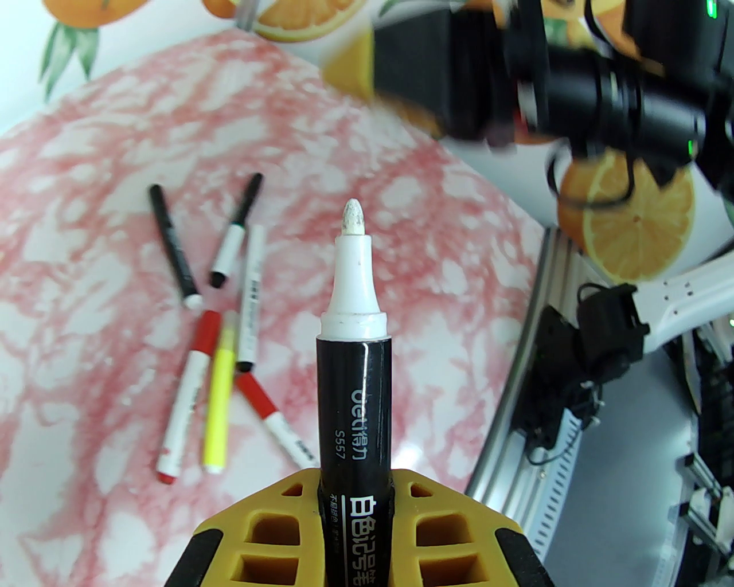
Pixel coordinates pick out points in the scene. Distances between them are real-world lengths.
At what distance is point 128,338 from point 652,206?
29.21 inches

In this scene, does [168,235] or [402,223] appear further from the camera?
[402,223]

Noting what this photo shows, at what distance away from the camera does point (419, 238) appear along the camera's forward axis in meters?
0.46

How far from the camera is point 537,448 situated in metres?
0.37

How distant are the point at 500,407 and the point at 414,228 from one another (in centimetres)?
23.1

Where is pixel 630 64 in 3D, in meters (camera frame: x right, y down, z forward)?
(0.134, -0.113, 0.121)

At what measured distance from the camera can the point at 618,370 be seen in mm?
320

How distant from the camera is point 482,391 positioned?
0.38 m

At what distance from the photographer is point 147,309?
0.962 ft

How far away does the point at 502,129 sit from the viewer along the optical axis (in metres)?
0.14

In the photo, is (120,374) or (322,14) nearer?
(120,374)

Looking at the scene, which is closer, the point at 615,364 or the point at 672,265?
the point at 615,364

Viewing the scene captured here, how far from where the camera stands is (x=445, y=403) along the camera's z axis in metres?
0.36

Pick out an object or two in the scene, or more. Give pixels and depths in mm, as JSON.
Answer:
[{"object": "cluster wore red caps", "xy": [206, 336], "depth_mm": 290}, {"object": "plain white pen", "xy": [250, 297], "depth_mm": 320}, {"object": "black-and-white pen", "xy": [233, 241], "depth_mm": 342}, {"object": "counter", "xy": [86, 172], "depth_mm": 328}, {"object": "white nib", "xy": [353, 216], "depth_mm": 77}, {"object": "all-black pen", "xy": [172, 243], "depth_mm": 316}]

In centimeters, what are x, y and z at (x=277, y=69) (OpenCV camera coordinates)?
(-13.0, -37.2, 54.6)

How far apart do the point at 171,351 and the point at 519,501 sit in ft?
1.19

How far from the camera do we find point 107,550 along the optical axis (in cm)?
18.4

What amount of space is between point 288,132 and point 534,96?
0.40 meters
